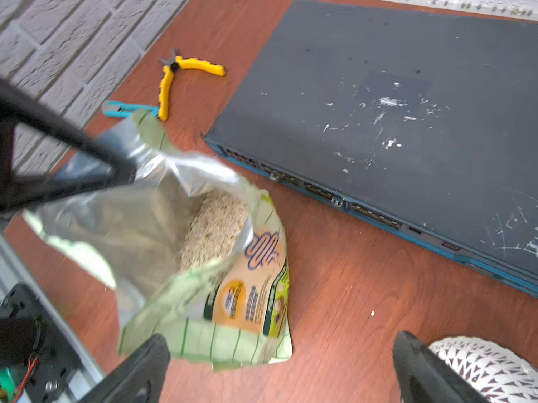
Seen from the wrist camera, if a straight sideways move brings the gripper against the pouch @ (211, 297), which side of the pouch @ (211, 297), right or left, gets touched?

right

Compared with the right side of the image, does the left side show more or less of the breakfast bowl @ (501, 374)?

less

Compared with panning left, does panning the camera right carry more or less chance of the breakfast bowl @ (501, 374) blocking the middle of the view?

more

